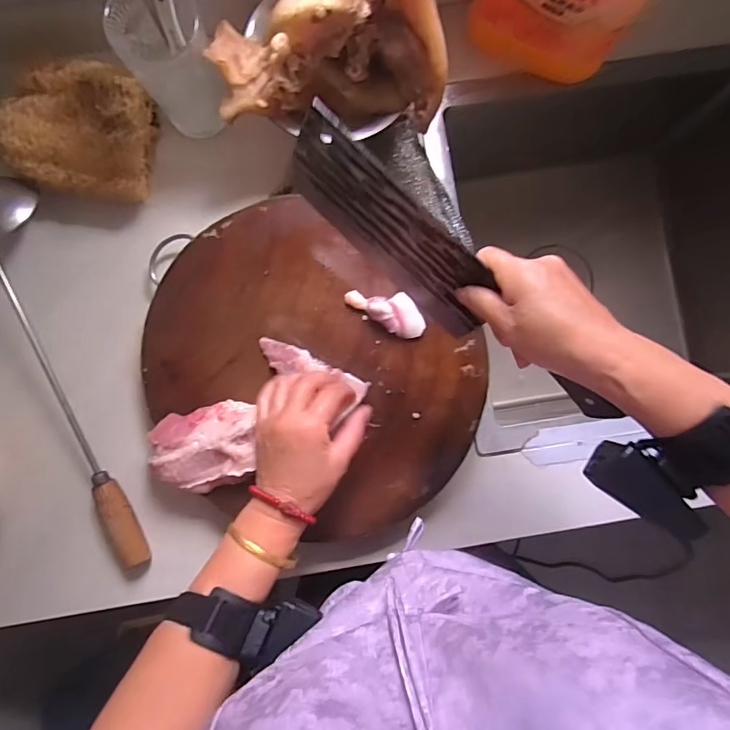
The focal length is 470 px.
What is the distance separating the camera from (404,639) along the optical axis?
9.48 inches

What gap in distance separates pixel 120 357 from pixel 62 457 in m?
0.116

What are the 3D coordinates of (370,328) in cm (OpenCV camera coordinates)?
(0.5, -3.6, 46.9)

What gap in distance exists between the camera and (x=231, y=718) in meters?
0.216

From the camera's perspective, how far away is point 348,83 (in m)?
0.463

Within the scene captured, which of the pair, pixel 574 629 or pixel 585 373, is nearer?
pixel 574 629

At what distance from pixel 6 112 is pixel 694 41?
0.896m

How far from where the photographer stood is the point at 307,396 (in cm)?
38.6

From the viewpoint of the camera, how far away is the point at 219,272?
1.544ft

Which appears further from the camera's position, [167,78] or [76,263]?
[76,263]

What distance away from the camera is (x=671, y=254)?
27.79 inches

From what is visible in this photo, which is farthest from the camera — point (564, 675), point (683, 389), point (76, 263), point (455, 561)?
point (76, 263)

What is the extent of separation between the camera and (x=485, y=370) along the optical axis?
1.547 ft

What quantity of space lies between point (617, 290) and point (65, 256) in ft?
2.660

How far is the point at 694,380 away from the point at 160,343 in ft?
1.434

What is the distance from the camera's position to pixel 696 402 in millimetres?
265

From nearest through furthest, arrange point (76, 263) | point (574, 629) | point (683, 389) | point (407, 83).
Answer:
point (574, 629) < point (683, 389) < point (407, 83) < point (76, 263)

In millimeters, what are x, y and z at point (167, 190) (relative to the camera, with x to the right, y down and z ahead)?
(-240, -211, 571)

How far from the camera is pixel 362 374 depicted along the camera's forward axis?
1.532 ft

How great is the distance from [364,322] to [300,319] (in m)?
0.063

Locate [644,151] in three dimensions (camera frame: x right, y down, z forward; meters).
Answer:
(0.402, -0.307, 0.677)

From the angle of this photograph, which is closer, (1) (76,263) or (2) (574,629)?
(2) (574,629)

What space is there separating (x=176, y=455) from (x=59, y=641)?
466 millimetres
